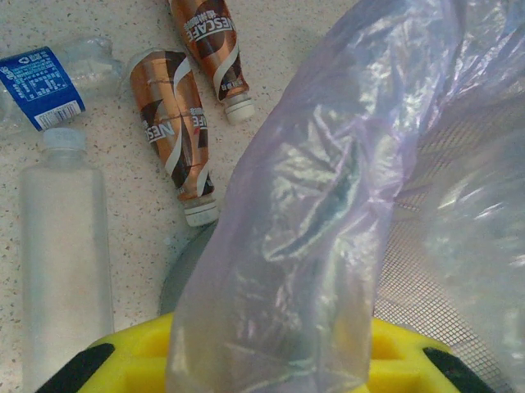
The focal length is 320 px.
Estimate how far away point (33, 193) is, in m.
0.272
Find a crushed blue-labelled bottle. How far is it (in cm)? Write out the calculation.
Pixel: (49, 82)
Opposite edges: (48, 48), (65, 119)
Span in pixels = sqrt((65 - 48)**2 + (119 - 48)**2) = 73 px
True span ~ 5.5 cm
Depth = focal length * true span / span in pixels = 320 * 5.5 / 73 = 24.1 cm
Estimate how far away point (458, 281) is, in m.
0.241
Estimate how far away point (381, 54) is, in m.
0.075
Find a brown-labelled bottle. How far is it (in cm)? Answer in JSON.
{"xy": [176, 135], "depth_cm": 28.7}
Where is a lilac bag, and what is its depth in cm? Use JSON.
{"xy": [328, 164], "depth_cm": 6.3}
